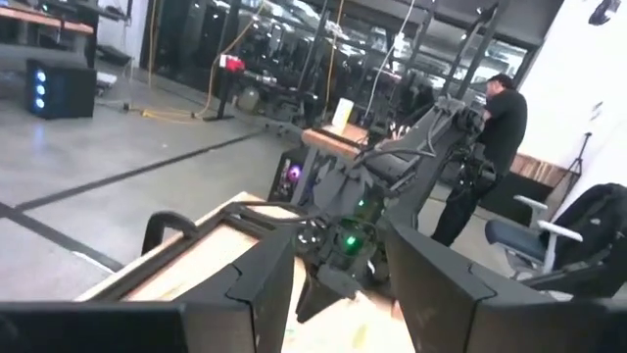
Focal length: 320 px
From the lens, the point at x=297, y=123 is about 16 feet away.
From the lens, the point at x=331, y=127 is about 8 feet away.
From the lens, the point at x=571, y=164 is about 14 feet away.
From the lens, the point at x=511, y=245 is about 7 feet away.
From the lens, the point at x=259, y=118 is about 16 feet away.
